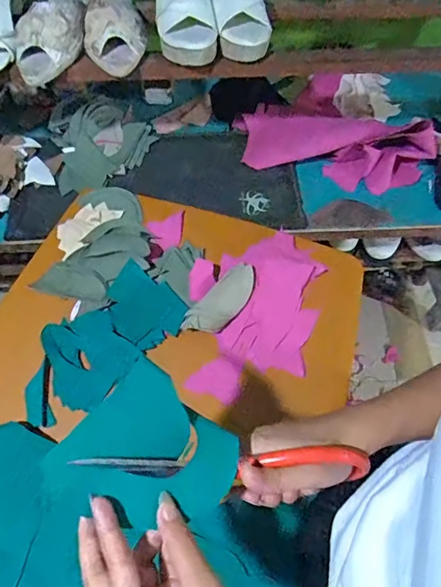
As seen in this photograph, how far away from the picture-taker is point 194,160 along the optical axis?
925mm

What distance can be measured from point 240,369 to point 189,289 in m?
0.131

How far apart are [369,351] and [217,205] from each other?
777 mm

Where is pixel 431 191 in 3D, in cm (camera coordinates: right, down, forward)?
(43.5, -21.2, 95.1)

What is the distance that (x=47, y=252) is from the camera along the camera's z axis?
2.356 feet

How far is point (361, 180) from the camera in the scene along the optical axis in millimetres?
950

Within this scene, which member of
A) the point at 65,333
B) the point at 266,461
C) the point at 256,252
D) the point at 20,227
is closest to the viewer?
the point at 266,461

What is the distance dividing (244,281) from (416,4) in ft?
1.955

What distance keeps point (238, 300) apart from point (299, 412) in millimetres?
167

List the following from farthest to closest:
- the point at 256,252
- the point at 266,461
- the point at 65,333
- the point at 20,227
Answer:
the point at 20,227, the point at 256,252, the point at 65,333, the point at 266,461

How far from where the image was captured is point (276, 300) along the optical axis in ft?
2.152

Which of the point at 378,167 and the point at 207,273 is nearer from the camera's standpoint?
the point at 207,273

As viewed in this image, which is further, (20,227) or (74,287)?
(20,227)

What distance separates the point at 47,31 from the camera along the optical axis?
0.653 m

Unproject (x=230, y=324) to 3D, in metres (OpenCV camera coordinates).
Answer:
(0.014, 0.041, 0.634)

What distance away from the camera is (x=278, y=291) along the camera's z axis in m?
0.662

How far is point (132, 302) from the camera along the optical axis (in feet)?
2.134

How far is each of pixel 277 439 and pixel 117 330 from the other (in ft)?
1.101

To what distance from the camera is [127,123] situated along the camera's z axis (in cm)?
95.7

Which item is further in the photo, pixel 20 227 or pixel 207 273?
pixel 20 227

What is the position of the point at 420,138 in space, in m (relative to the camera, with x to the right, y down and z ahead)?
(0.383, -0.298, 0.875)

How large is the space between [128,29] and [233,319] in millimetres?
453

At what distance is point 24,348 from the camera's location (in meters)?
0.747
